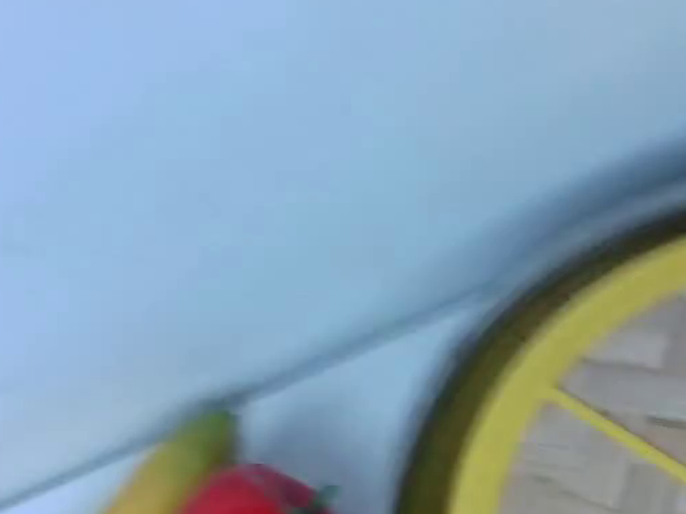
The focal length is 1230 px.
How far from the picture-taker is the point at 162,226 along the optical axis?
0.349 meters

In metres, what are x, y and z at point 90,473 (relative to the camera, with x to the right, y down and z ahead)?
(-0.103, 0.089, 0.491)

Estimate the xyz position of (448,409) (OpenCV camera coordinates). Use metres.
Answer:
(0.039, 0.057, 0.454)

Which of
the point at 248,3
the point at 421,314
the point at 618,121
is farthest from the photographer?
the point at 421,314

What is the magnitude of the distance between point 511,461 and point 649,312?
0.066 meters

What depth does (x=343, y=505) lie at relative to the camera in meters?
0.492

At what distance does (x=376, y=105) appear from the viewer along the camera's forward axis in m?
0.336

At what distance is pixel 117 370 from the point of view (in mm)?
413

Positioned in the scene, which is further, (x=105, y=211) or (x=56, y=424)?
(x=56, y=424)

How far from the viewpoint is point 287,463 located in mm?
503

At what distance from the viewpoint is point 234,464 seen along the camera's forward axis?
0.498 m

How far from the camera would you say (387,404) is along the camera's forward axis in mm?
498

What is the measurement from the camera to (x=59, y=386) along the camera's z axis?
0.408 m

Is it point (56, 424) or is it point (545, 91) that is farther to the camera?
point (56, 424)

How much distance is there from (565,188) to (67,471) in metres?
0.221

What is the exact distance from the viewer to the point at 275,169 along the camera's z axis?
13.54 inches

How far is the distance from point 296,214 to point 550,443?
114 millimetres

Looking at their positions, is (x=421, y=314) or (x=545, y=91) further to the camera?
(x=421, y=314)

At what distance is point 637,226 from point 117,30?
227 mm

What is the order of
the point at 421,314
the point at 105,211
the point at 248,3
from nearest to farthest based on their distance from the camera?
the point at 248,3 → the point at 105,211 → the point at 421,314

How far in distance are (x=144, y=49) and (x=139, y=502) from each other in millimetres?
257

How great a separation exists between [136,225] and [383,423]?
19.0cm

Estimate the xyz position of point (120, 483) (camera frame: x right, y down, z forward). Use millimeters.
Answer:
(-92, 94, 498)
